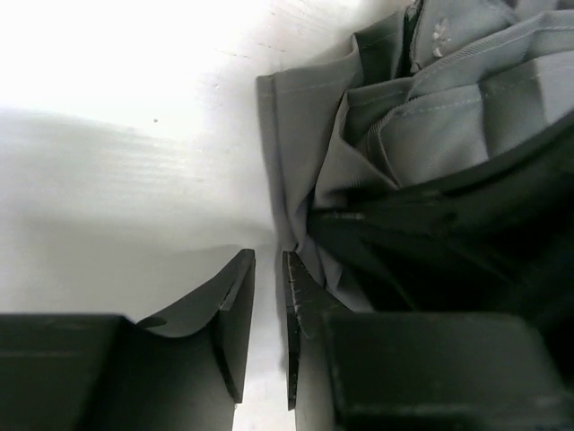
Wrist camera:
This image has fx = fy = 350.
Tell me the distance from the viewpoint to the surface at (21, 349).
About 3.2 centimeters.
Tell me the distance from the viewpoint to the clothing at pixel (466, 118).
About 17.6 centimeters.
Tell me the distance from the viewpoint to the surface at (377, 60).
About 15.3 centimeters.
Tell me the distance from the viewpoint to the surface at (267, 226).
About 16.1 centimeters.
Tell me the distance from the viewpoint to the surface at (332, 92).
About 14.9 centimeters.
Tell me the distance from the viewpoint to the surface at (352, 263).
About 14.1 centimeters.
